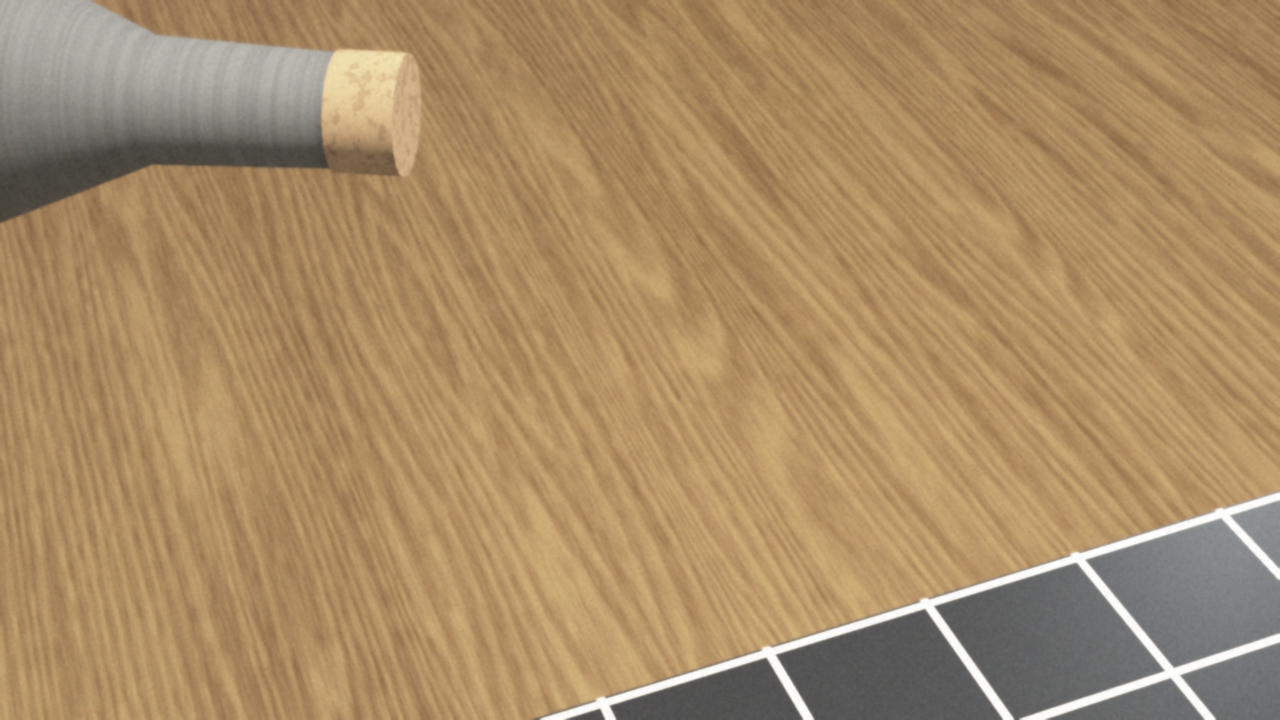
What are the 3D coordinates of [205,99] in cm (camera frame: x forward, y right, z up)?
(46.0, -10.3, 6.2)

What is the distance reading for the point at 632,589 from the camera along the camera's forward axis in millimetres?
1928

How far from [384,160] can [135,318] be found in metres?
1.938

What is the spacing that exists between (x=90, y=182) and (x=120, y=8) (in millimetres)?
2625

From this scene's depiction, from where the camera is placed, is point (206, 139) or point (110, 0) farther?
point (110, 0)

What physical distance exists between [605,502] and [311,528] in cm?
30.8

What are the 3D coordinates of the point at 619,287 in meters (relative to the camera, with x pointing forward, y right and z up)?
(2.339, -0.025, 0.088)

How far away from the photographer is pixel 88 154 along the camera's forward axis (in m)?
0.466

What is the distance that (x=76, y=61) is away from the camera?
0.459m

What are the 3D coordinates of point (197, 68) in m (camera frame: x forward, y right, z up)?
(0.462, -0.106, 0.070)

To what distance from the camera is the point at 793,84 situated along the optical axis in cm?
271.2

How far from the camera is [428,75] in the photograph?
276.8 centimetres

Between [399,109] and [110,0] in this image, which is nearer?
[399,109]

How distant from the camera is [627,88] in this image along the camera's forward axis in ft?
8.921

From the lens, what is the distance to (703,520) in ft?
6.576

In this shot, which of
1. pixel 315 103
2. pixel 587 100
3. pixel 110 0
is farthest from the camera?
pixel 110 0

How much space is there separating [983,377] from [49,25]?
5.900 feet

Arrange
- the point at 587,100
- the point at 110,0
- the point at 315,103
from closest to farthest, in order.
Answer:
the point at 315,103 < the point at 587,100 < the point at 110,0

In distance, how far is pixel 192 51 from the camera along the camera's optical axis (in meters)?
0.465

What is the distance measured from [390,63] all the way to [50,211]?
7.147 feet

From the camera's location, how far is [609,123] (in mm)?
2645

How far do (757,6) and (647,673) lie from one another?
1.358 m
